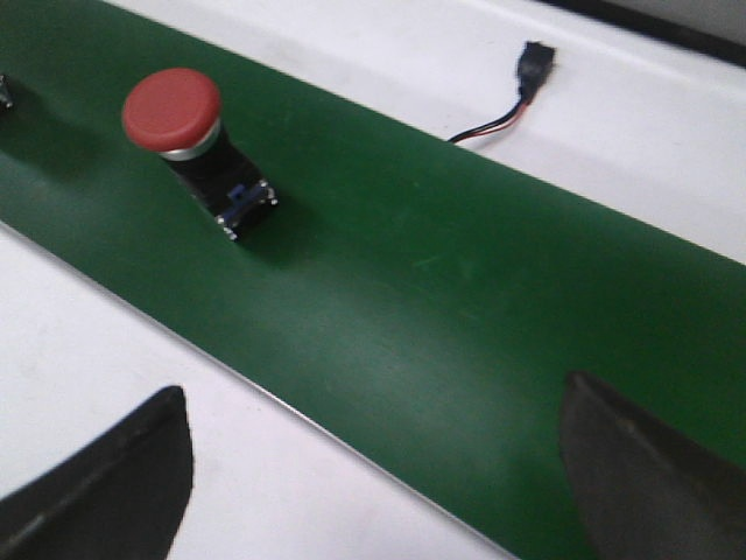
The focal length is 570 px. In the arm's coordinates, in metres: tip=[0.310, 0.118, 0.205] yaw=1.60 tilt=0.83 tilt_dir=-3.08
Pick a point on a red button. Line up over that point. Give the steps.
Red button: pixel (171, 110)
Going straight down, the gripper lands at: (399, 490)
Error right in the picture ≈ -0.073 m
Error up in the picture ≈ 0.119 m
Picture right, in the arm's axes = (cos(yaw), sin(yaw)) = (cos(1.60), sin(1.60)) = (-0.029, 1.000)
Picture up, in the arm's axes = (-sin(yaw), cos(yaw)) = (-1.000, -0.029)
Move = error right * picture right + error up * picture up = -0.073 * (-0.029, 1.000) + 0.119 * (-1.000, -0.029) = (-0.117, -0.076) m
Target = tip + move = (0.310, 0.118) + (-0.117, -0.076) = (0.193, 0.042) m
Length of the move = sqrt((-0.117)^2 + (-0.076)^2) = 0.140 m
Lined up before moving (within 0.02 m)? 0.140 >= 0.02, so no
